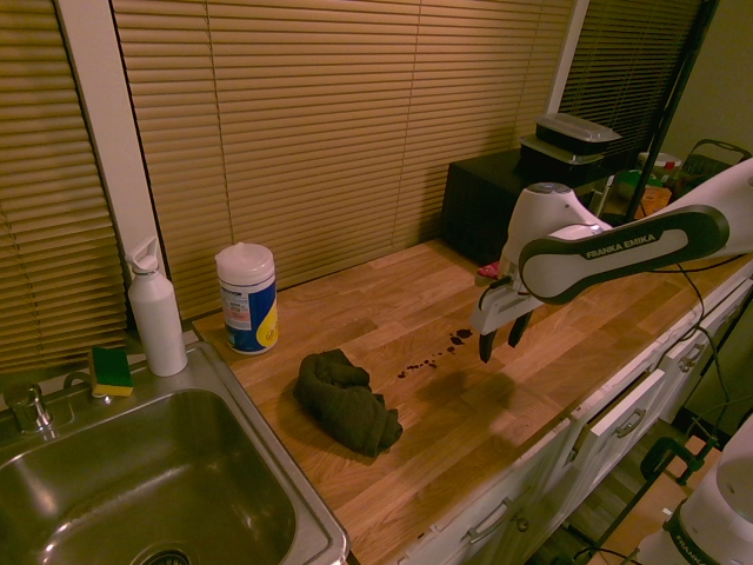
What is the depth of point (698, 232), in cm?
52.4
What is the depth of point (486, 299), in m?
0.79
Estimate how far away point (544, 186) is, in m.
0.74
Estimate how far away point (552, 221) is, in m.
0.72
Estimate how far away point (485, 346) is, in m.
0.88
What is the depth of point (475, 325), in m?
0.81
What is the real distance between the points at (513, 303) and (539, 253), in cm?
19.4
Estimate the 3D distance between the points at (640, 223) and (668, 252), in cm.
4.7
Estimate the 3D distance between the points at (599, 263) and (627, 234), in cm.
4.9
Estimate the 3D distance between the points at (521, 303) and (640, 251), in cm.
29.0
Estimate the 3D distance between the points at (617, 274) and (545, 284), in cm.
9.1
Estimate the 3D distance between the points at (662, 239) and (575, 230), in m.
0.15
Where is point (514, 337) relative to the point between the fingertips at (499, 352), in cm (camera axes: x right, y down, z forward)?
3.3, -2.9, 1.0
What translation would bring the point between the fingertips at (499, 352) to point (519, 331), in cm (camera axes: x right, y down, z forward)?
3.8, -4.2, -0.5
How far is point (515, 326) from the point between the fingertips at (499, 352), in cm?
6.1
